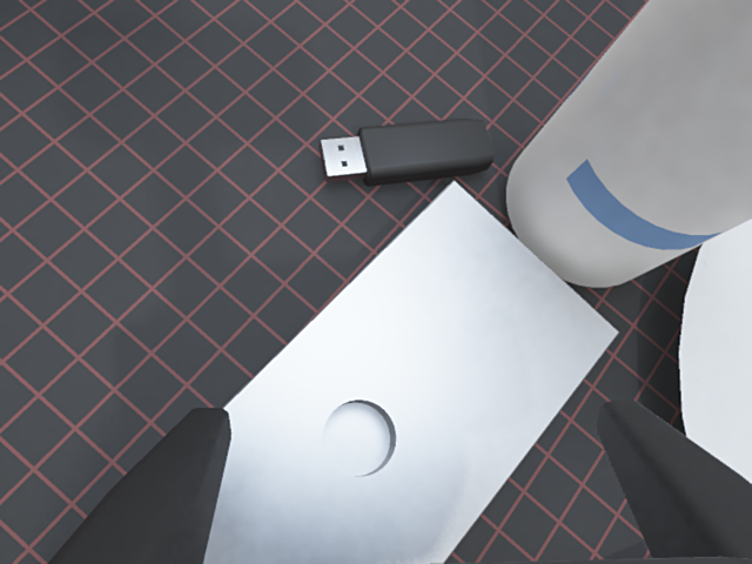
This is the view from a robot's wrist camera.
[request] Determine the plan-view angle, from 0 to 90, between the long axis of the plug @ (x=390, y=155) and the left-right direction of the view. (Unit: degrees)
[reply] 12°.
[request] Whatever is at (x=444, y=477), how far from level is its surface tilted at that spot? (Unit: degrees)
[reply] 0°.
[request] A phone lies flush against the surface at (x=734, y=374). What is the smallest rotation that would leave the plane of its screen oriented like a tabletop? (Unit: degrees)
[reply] 18°.
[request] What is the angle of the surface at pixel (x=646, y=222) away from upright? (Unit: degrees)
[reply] 0°.
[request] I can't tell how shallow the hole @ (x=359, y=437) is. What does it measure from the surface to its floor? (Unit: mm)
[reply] 8 millimeters.
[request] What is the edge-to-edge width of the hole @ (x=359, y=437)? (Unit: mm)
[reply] 19 millimeters.
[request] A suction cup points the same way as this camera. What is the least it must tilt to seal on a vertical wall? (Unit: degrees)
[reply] 70°.
